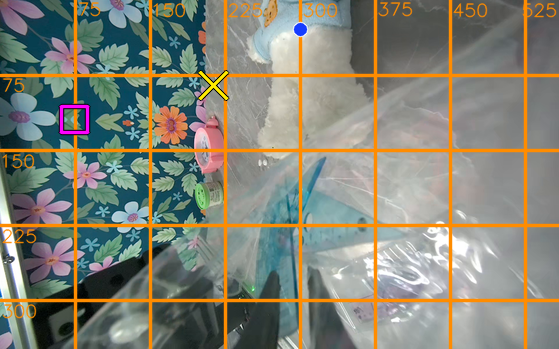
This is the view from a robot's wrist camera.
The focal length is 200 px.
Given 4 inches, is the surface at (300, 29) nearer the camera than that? No
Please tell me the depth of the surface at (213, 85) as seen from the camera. About 20.9 inches.
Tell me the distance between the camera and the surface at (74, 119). Depth: 17.7 inches.
